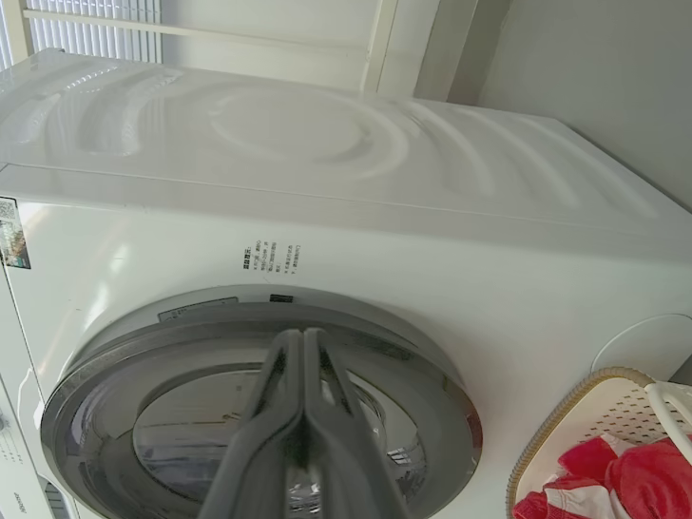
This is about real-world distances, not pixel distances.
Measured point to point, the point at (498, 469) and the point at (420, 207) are 14 inches apart.
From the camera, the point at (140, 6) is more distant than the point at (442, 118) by 15 inches.
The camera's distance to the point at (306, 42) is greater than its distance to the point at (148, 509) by 23 inches.
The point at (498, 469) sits 24 inches from the camera.
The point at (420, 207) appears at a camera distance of 17 inches.
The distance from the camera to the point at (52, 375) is 18 inches.
